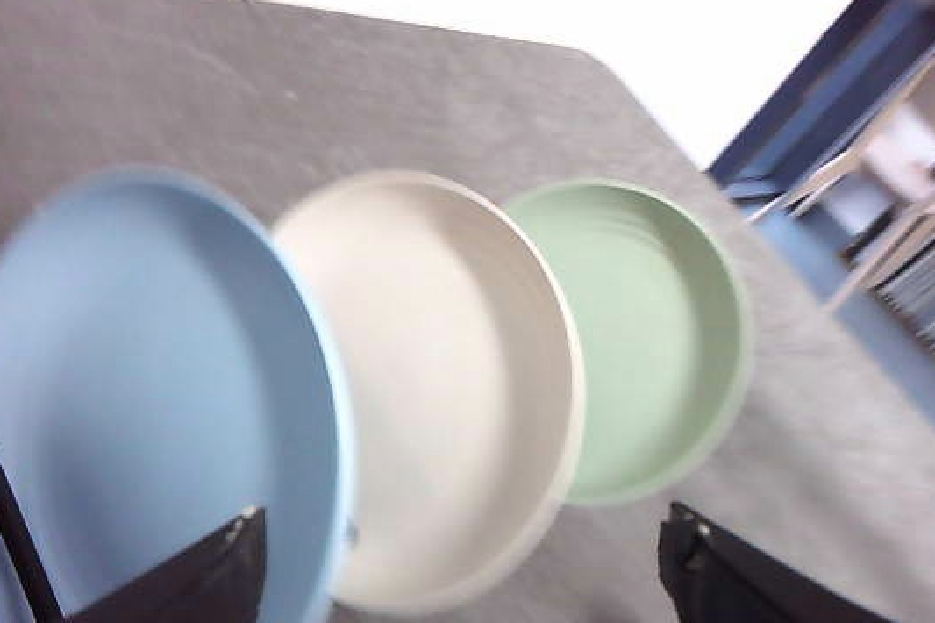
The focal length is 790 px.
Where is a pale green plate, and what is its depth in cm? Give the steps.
Location: (653, 292)
Opposite edges: (610, 181), (673, 480)
Span in pixels = √((673 − 610)² + (480 − 181)²) = 306 px
True span ≈ 18.4 cm
Distance from the camera = focal length × true span / span in pixels = 790 × 18.4 / 306 = 47.5 cm
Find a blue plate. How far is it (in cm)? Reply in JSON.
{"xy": [146, 365], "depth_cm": 30.7}
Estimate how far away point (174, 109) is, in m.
0.577
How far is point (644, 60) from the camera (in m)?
1.117
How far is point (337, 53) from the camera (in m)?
0.731
